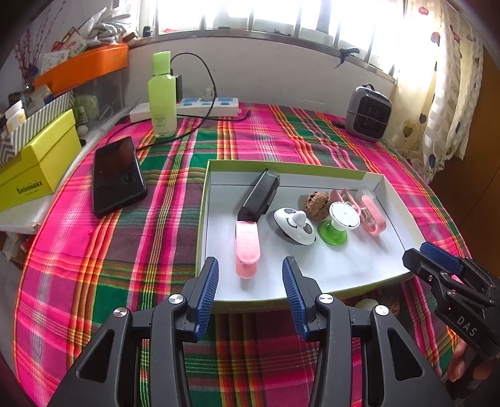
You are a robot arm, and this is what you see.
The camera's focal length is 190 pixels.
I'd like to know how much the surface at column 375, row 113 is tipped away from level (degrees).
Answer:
About 86°
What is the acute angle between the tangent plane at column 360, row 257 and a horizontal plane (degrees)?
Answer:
About 0°
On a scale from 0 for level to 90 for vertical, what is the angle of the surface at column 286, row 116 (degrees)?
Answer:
About 0°
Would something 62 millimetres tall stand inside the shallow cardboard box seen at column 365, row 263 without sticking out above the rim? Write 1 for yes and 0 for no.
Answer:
0
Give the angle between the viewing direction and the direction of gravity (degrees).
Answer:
About 44°
